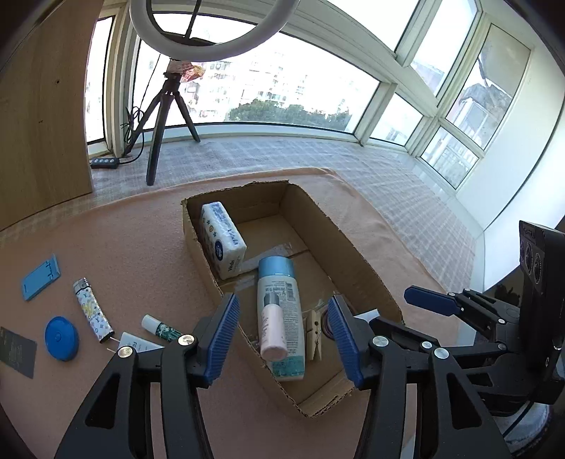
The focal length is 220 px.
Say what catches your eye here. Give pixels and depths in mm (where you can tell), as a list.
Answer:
- tissue pack (222, 243): 214 mm
- pink tube (272, 330): 185 mm
- lighter (92, 311)
- clothespin (314, 334): 221 mm

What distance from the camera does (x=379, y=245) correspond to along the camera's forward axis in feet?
1.32

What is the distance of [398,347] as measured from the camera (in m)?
0.07

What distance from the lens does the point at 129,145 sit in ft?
1.07

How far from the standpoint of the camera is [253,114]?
54.2cm

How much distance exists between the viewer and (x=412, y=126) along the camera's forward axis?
1099 mm

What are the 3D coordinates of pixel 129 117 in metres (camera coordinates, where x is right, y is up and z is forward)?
(-0.292, 0.233, 0.282)

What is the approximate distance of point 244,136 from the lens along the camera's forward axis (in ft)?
1.75

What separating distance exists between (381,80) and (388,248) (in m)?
0.71

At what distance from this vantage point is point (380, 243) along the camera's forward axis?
0.41 metres

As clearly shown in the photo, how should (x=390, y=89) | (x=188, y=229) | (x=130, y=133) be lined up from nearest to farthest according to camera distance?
(x=188, y=229)
(x=130, y=133)
(x=390, y=89)

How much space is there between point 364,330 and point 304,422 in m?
0.18

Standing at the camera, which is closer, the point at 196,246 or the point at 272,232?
the point at 196,246

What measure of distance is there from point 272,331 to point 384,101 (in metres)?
0.94

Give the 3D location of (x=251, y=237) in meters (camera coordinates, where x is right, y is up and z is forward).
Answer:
(-0.045, 0.005, 0.305)

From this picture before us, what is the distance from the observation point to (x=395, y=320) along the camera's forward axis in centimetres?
22.8

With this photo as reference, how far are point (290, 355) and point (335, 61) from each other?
777mm

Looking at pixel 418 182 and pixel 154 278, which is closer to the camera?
pixel 154 278
